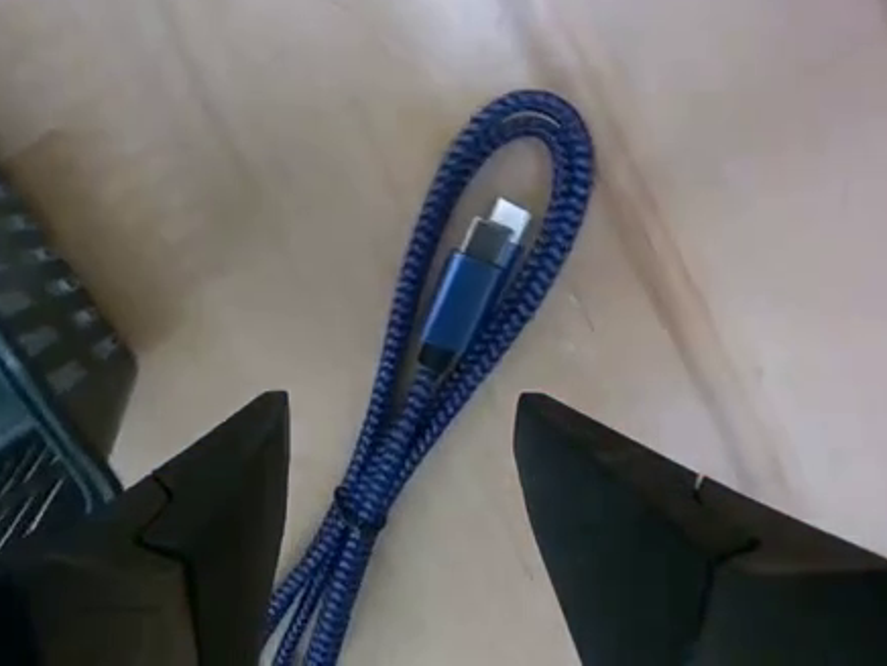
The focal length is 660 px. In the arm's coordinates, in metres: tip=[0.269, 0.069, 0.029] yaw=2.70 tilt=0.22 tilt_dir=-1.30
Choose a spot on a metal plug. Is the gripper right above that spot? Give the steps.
Metal plug: pixel (460, 300)
Where the gripper would land: (413, 382)
Error right in the picture ≈ 0.008 m
Error up in the picture ≈ 0.017 m
Picture right, in the arm's axes = (cos(yaw), sin(yaw)) = (cos(2.70), sin(2.70)) = (-0.904, 0.427)
Picture up, in the arm's axes = (-sin(yaw), cos(yaw)) = (-0.427, -0.904)
Move = error right * picture right + error up * picture up = 0.008 * (-0.904, 0.427) + 0.017 * (-0.427, -0.904) = (-0.014, -0.012) m
New position = tip + move = (0.269, 0.069) + (-0.014, -0.012) = (0.255, 0.057) m
Length of the move = sqrt((-0.014)^2 + (-0.012)^2) = 0.018 m
Lined up (within 0.02 m)? 0.018 < 0.02, so yes
